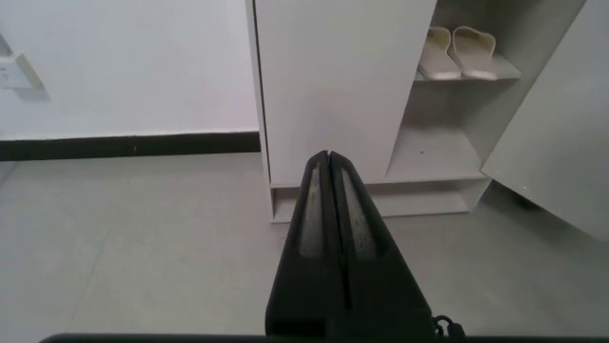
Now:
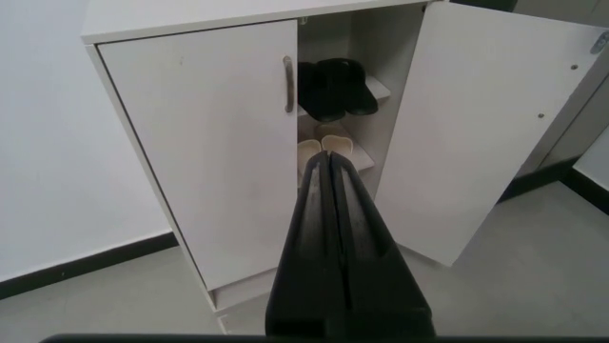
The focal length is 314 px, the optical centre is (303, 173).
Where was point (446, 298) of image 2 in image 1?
[577, 289]
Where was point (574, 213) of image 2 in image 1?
out of view
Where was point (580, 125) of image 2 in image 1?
out of view
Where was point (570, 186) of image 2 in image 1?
out of view
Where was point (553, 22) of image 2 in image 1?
out of view
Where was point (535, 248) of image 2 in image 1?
out of view
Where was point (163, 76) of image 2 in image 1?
out of view
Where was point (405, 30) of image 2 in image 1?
out of view
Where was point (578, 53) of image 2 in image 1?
out of view
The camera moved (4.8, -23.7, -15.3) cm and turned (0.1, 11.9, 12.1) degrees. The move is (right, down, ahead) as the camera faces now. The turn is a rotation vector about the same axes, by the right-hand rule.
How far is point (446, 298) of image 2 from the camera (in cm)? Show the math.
In image 1: (577, 289)
Lens distortion: small
With the camera's turn undone = (577, 289) rotated by (-0.1, -11.9, -12.1) degrees = (494, 228)
Disparity in y = 228 - 298 = -70 px
Pixels from centre = 228 - 173 = 55 px
Depth = (focal length × move down - pixels from centre × move ahead) / disparity = (314 × (-23.7) - 55 × (-15.3)) / (-70) = (-7441.8 - (-841.5)) / (-70) = -6600.3 / (-70) = 94.3 cm
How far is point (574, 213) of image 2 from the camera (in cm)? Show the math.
In image 1: out of view, so can't triangulate
Depth by eye ≈ 115.1 cm
